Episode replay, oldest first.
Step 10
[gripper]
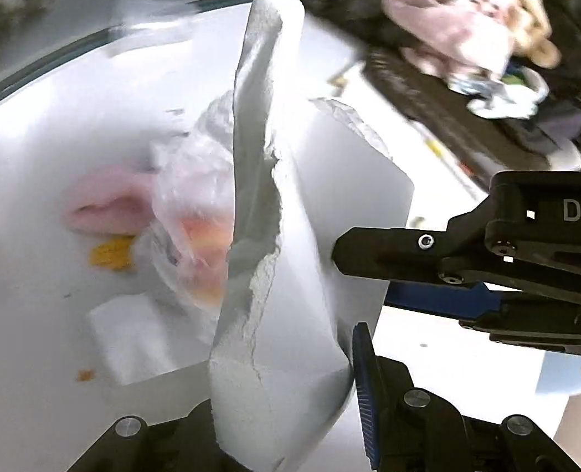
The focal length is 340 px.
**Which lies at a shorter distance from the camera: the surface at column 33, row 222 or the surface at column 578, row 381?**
the surface at column 33, row 222

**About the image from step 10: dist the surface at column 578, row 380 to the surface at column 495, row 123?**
about 0.494m

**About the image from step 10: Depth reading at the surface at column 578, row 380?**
about 0.391m

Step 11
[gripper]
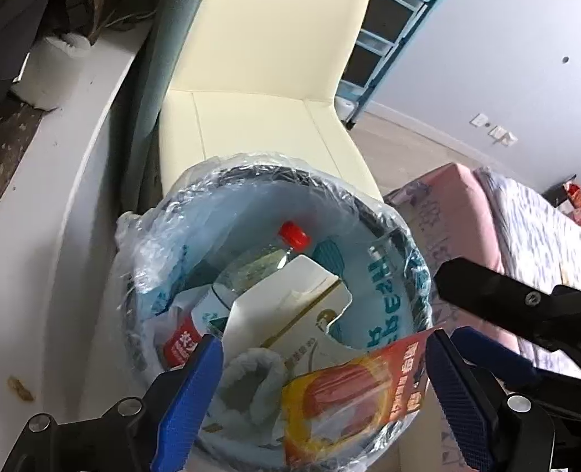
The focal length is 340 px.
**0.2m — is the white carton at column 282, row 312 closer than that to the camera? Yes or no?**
no

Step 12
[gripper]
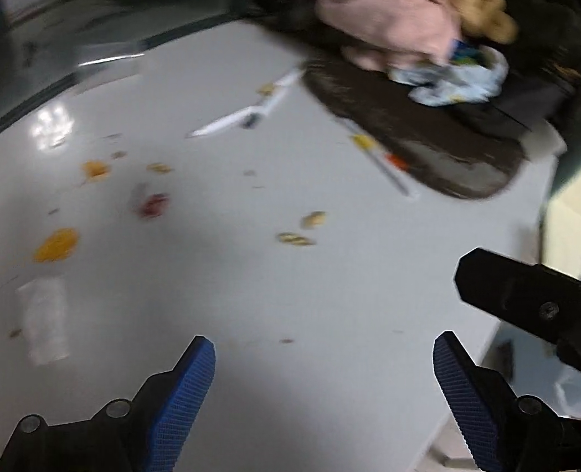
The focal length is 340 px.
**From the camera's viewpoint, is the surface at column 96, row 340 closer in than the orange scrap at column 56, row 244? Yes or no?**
yes

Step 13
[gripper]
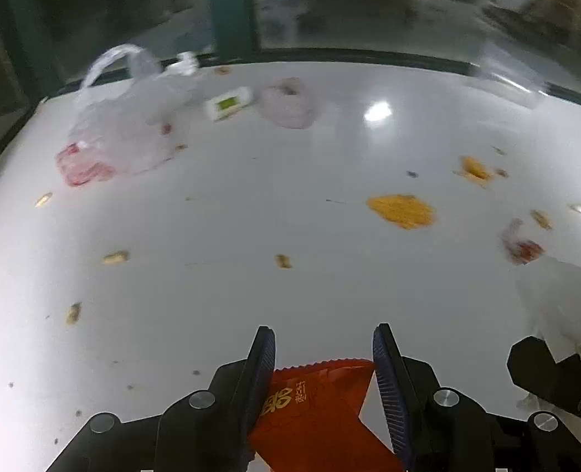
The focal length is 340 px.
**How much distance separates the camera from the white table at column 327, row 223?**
about 0.328m

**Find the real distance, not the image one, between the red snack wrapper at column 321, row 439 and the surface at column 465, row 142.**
about 0.425m

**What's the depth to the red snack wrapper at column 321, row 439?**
about 0.077m

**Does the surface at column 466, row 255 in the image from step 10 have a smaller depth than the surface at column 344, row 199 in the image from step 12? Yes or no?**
yes

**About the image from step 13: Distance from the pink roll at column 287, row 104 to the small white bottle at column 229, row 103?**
about 0.091m

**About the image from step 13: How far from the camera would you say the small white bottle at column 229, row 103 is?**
about 0.436m

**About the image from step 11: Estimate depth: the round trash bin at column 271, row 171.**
about 0.281m

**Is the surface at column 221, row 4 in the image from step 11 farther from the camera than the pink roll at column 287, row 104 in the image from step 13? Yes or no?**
yes

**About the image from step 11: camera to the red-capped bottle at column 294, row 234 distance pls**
about 0.332m

